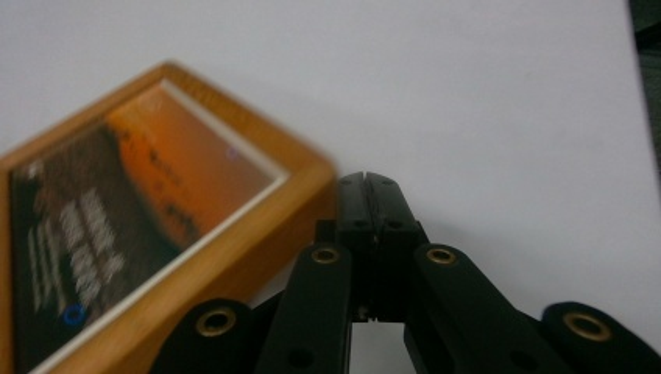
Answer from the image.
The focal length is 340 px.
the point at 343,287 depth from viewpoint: 6.2 cm
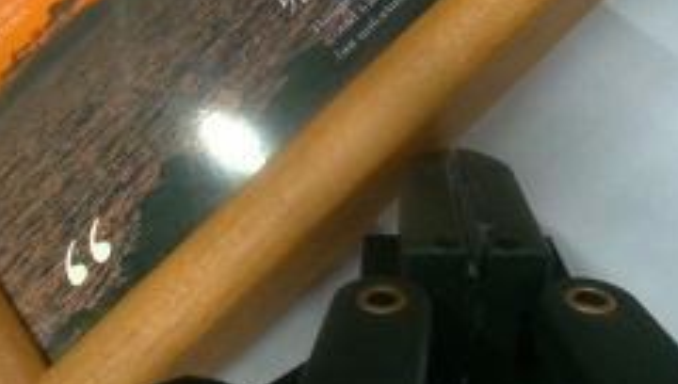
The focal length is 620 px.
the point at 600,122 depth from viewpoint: 13.3 cm
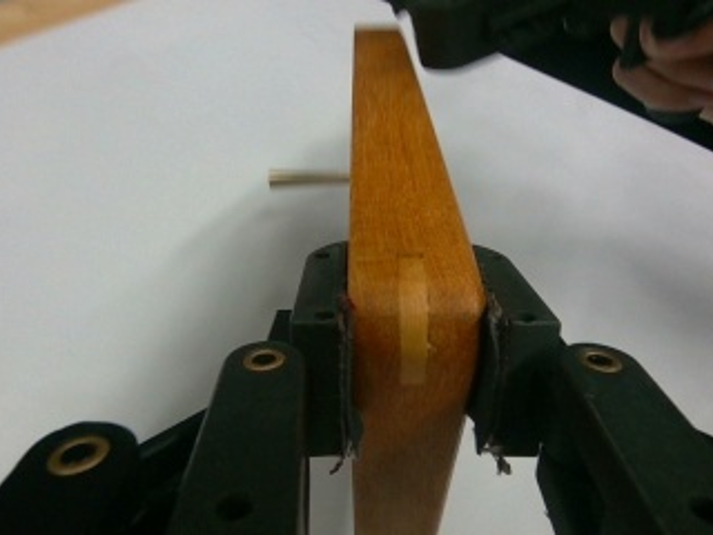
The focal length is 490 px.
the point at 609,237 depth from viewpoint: 31.8 cm
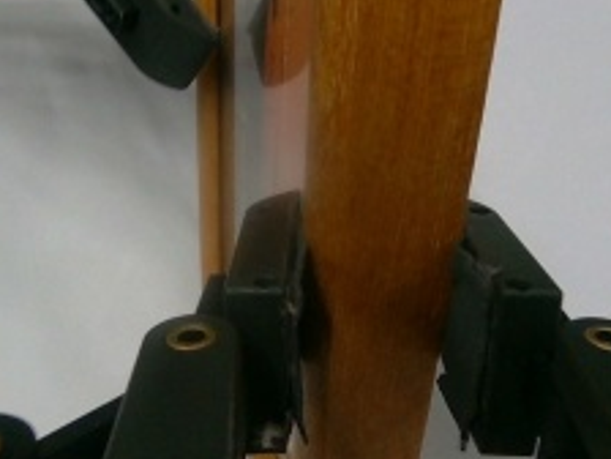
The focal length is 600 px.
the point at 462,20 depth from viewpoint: 6.6 cm
